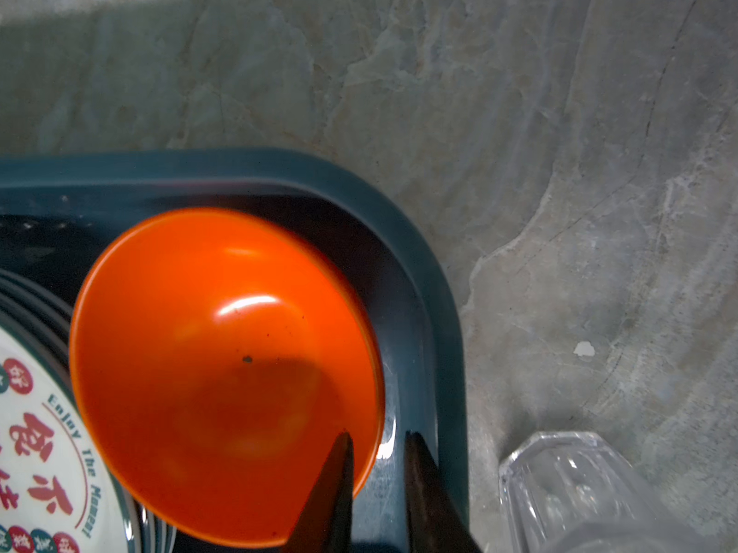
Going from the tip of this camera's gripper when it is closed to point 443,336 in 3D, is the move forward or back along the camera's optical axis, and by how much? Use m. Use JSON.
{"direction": "back", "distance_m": 0.020}

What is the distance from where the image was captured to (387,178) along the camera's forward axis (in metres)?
0.141

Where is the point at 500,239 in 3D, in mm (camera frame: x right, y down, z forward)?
(59, -15, 138)

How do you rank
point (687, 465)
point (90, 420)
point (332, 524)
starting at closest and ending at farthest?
point (332, 524) < point (90, 420) < point (687, 465)

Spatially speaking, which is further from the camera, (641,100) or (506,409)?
(506,409)

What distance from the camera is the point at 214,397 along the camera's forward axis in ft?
0.440

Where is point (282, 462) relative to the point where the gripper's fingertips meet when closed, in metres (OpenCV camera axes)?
(-0.037, 0.022, 0.033)

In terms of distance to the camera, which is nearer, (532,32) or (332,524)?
(332,524)

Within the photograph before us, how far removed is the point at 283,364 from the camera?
0.134 metres

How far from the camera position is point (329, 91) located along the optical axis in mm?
139

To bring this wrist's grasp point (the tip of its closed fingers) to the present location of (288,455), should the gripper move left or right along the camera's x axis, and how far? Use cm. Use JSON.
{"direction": "left", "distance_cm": 3.5}

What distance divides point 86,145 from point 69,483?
0.536 feet

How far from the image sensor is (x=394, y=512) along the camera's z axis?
0.168 m

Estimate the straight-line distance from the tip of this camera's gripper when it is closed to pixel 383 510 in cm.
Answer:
10.1

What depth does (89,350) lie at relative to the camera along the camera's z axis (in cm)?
11.3

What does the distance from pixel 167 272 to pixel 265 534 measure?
0.096 meters

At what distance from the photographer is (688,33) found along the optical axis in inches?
4.42

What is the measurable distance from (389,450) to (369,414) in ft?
0.223

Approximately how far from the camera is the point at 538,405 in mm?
148

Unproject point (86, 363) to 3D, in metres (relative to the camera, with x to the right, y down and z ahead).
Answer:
(-0.100, 0.029, 0.113)

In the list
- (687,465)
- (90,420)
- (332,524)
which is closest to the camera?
(332,524)

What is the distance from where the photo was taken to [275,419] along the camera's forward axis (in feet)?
0.437

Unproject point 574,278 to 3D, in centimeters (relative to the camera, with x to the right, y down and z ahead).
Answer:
(9.1, 0.1, 13.5)

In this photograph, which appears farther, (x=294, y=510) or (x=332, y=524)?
(x=294, y=510)

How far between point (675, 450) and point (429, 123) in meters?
0.180

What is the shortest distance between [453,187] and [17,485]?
0.891 ft
